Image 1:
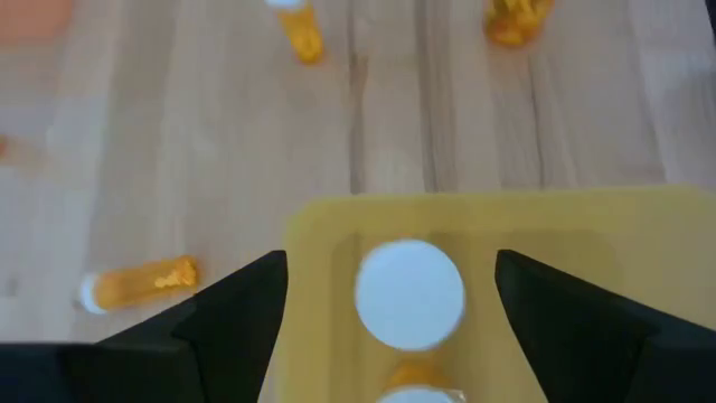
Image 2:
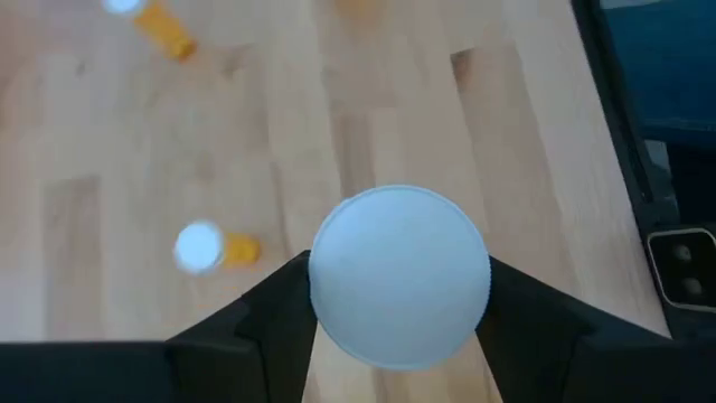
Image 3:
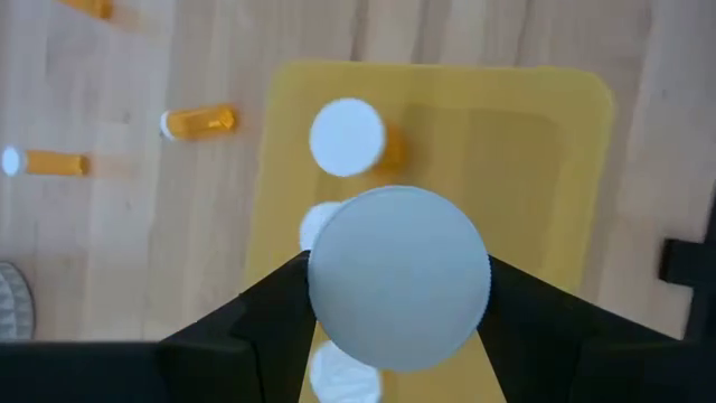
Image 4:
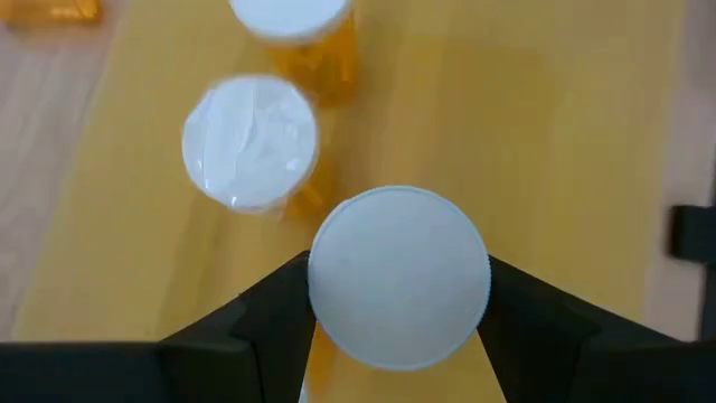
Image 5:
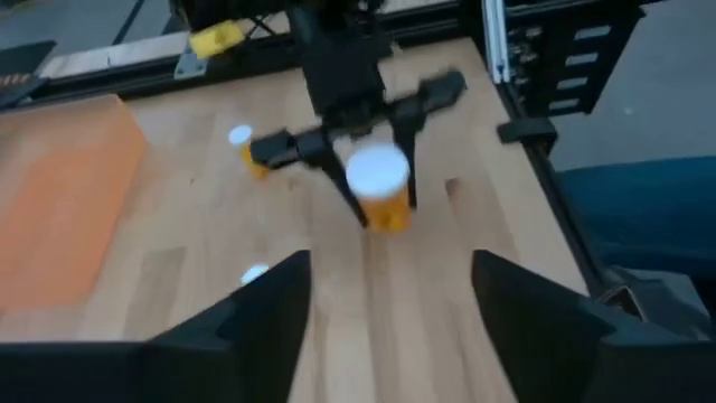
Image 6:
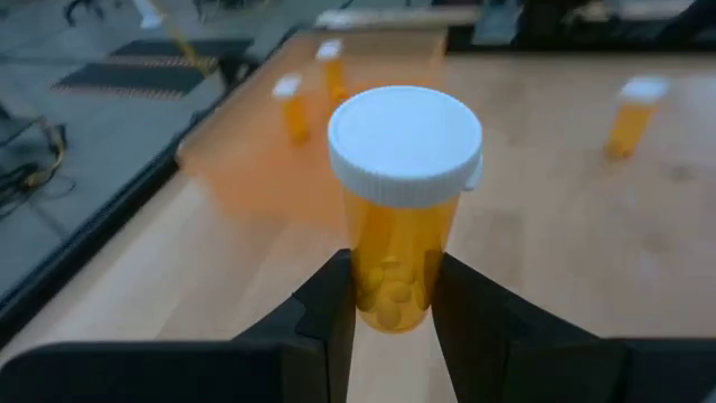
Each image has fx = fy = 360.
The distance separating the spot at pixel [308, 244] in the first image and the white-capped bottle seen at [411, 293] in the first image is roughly 0.097 m.
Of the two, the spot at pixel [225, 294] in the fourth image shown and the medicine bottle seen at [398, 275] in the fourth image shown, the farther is the spot at pixel [225, 294] in the fourth image shown.
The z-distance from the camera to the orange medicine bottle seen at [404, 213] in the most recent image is 0.060 m.
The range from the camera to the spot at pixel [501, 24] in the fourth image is 0.190 m.
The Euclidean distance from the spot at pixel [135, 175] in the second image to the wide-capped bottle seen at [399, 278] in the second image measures 0.263 m.
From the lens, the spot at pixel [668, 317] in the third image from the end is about 0.166 m away.
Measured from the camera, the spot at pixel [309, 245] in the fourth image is 0.181 m away.
